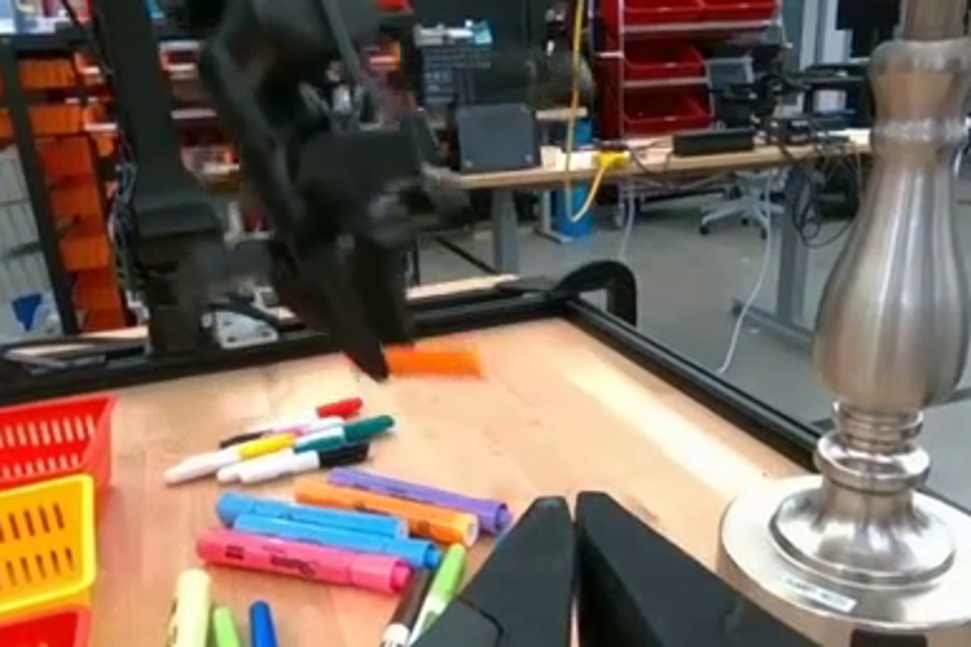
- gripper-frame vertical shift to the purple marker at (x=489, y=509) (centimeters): 17.3 down
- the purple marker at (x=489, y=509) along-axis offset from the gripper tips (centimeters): 31.4
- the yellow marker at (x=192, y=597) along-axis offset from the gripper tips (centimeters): 23.3
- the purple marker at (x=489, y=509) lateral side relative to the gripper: left
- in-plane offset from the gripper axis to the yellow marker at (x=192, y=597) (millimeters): 153 to the left, 176 down
